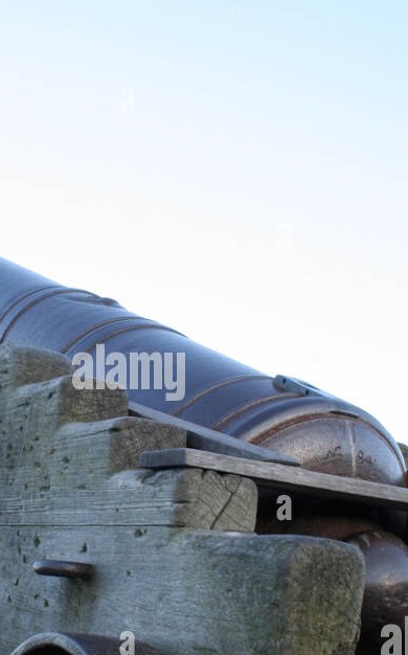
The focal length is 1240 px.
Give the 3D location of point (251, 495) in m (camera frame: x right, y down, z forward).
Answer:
(0.13, 0.45, 3.27)

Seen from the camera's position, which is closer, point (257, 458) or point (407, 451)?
point (257, 458)

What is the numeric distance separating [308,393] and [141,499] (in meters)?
1.06

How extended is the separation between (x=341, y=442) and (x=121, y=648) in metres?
1.38

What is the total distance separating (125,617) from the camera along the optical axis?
3.25 metres

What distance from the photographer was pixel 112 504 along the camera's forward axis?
3379 mm

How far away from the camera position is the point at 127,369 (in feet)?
14.6

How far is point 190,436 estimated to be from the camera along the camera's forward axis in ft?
11.9

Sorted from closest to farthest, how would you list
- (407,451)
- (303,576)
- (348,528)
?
1. (303,576)
2. (348,528)
3. (407,451)

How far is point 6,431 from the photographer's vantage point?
4020 millimetres

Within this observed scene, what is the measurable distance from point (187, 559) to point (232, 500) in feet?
0.78

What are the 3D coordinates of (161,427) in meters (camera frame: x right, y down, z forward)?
(-0.12, 0.28, 3.46)

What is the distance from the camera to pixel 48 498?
369cm

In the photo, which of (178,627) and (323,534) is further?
(323,534)

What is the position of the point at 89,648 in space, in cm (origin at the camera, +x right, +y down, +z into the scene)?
(-27, 76, 286)

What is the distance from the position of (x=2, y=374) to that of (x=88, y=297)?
117cm

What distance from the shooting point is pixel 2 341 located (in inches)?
204

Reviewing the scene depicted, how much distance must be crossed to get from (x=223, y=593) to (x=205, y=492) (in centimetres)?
33

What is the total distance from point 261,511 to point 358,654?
0.77 m

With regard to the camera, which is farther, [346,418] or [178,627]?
[346,418]

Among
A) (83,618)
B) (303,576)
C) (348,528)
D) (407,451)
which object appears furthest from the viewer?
(407,451)

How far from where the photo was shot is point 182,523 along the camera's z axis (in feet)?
10.3

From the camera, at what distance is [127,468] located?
340 centimetres
